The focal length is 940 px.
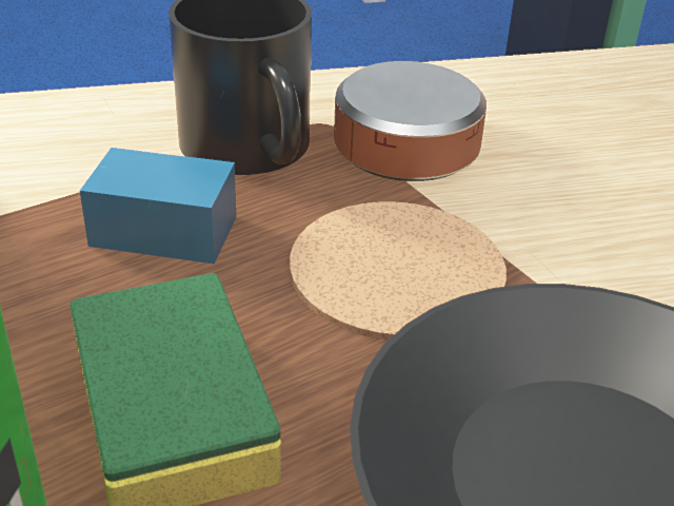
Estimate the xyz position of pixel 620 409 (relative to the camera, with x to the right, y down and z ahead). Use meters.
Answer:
(0.114, 0.063, 0.380)

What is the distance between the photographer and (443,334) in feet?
1.28

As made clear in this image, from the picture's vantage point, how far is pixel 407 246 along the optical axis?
46.4cm

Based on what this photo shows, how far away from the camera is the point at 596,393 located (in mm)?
387

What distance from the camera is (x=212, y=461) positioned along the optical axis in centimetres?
32.8

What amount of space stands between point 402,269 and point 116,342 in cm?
14.6

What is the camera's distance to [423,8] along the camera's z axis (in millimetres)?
2495

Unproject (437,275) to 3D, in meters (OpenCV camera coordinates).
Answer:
(0.047, 0.011, 0.446)

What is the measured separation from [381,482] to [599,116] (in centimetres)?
34.2

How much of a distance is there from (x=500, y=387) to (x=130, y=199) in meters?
0.19

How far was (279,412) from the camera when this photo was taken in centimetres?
37.8

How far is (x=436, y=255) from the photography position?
45.9cm

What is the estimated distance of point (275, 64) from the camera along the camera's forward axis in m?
0.47

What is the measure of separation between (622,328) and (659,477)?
0.07m

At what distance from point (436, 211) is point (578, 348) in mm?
120

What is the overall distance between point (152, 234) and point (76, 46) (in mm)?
1928

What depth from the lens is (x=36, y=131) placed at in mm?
550

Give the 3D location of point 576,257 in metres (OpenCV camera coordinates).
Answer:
(0.119, 0.002, 0.469)
